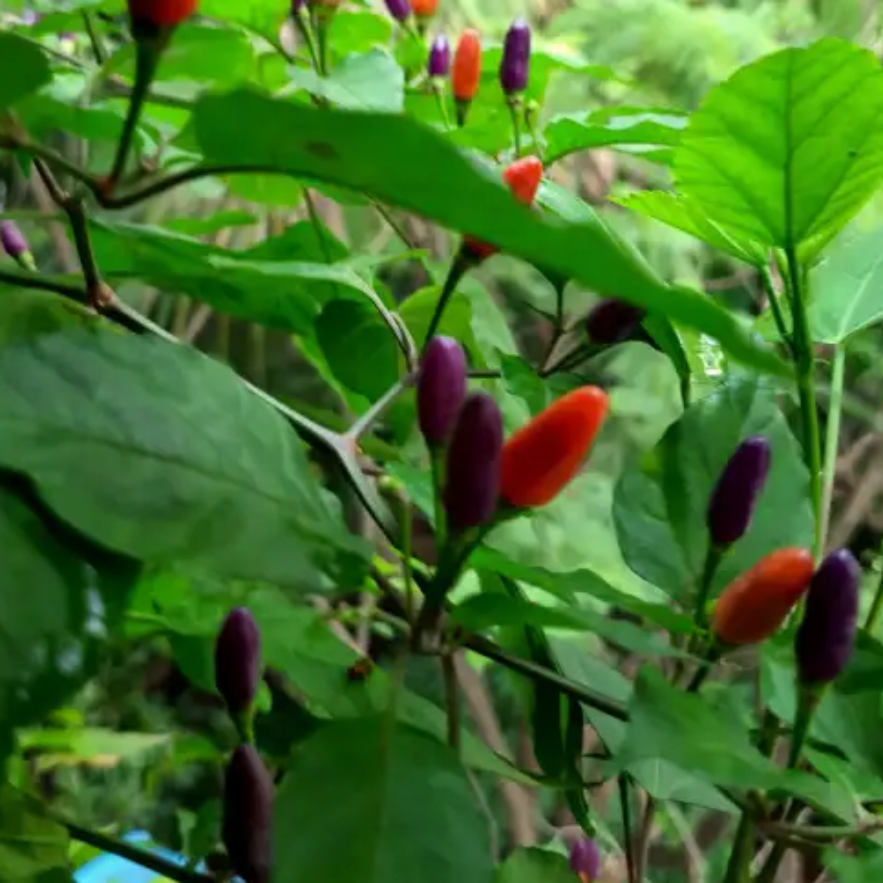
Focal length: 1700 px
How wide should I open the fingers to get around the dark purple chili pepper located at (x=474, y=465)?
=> 0.3 inches
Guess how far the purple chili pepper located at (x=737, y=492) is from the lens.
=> 10.7 inches
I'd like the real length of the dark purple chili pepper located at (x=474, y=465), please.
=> 0.8 inches
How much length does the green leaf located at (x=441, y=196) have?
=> 2.9 inches
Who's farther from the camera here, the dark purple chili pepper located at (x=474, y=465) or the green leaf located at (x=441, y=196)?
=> The dark purple chili pepper
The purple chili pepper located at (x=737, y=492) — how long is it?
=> 0.7 inches
